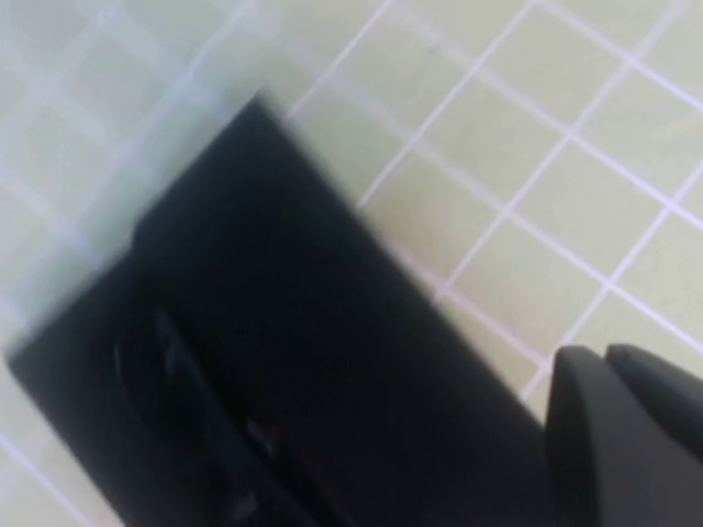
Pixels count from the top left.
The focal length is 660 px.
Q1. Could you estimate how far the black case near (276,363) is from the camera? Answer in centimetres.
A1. It's roughly 26.4 centimetres from the lens.

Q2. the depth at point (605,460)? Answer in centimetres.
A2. Estimated at 8.3 centimetres.

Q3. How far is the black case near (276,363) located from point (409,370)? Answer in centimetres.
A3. Estimated: 5.2 centimetres.

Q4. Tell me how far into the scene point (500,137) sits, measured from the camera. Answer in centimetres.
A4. 29.9 centimetres or so.

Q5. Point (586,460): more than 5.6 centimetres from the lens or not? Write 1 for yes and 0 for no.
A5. 1

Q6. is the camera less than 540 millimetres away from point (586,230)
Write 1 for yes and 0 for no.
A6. 1

